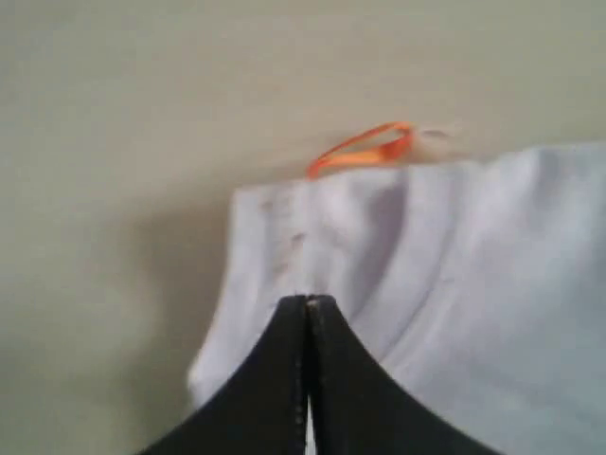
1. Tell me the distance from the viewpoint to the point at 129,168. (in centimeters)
22.2 centimeters.
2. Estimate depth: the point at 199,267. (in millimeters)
205 millimeters.
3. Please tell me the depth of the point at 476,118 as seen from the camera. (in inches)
8.8 inches.
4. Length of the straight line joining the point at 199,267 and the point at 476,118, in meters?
0.147 meters.
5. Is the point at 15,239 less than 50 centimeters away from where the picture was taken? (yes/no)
Yes.
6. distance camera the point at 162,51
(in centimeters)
24.3 centimeters.
